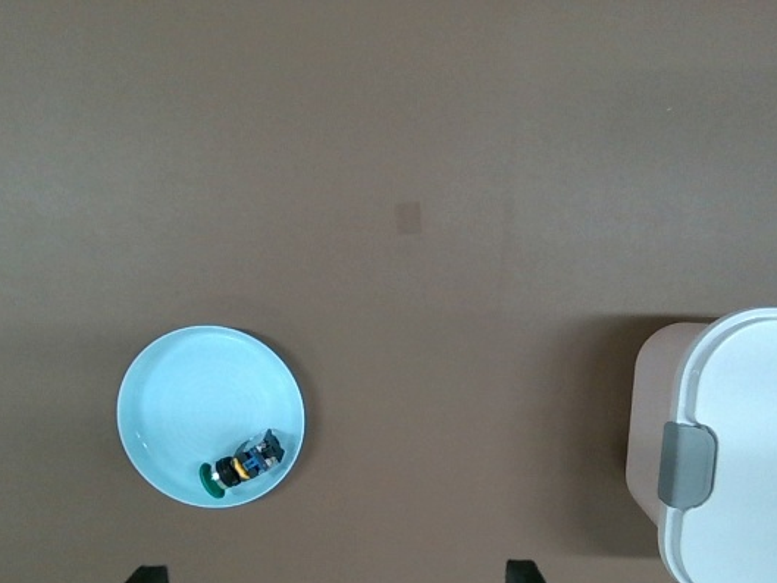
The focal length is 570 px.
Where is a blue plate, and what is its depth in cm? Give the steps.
Pixel: (184, 397)
Edges: (143, 349), (278, 484)
Size in pixels = sqrt((278 - 143)^2 + (484 - 349)^2) = 191 px
Actual size ≈ 18.3 cm
Depth = focal length * actual size / size in pixels = 570 * 18.3 / 191 = 54.6 cm
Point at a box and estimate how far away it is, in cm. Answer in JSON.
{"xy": [755, 470], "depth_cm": 42.8}
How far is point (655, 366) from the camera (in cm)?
49.3
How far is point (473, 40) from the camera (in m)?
0.516
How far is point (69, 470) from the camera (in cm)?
58.0
